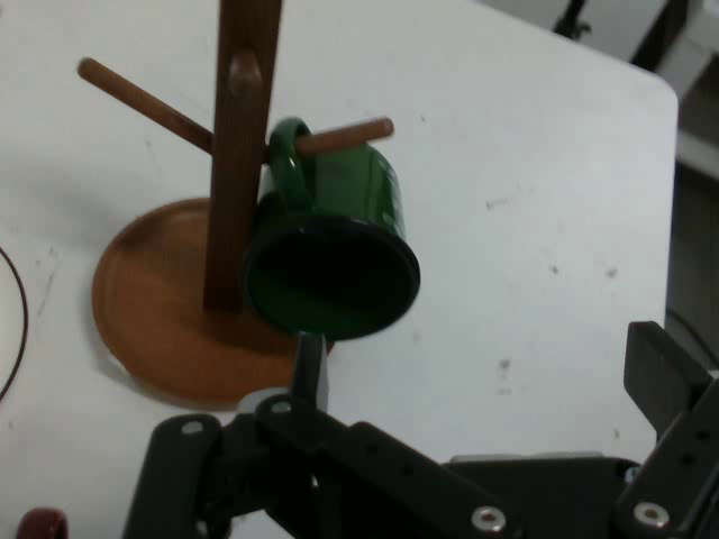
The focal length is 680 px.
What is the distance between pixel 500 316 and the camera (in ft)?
1.572

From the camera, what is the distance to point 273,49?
0.270m

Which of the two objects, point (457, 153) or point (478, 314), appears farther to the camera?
point (457, 153)

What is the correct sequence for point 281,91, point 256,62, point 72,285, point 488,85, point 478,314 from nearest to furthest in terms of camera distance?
point 256,62 < point 72,285 < point 478,314 < point 281,91 < point 488,85

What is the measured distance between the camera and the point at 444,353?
1.470 feet

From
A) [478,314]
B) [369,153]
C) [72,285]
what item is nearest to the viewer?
[369,153]

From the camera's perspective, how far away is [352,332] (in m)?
0.370

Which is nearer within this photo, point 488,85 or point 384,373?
point 384,373

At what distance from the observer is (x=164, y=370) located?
377mm

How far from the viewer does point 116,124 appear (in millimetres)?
500

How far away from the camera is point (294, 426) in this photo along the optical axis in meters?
0.128

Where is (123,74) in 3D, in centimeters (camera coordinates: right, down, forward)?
(-18.4, -15.1, 53.3)

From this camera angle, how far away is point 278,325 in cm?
36.3

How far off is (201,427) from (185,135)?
0.686 feet

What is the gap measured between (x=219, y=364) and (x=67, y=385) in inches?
3.16

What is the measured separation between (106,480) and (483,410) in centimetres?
22.3

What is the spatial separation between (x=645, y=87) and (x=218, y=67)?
0.568m

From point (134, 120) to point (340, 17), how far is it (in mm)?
242

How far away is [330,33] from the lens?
2.066 feet

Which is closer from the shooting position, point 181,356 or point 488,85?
point 181,356

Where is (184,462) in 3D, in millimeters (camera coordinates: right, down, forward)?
(-30, 33, 117)

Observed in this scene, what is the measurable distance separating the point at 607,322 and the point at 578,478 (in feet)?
1.357

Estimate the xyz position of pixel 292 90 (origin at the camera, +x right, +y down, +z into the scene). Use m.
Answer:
(-0.057, -0.150, 0.571)
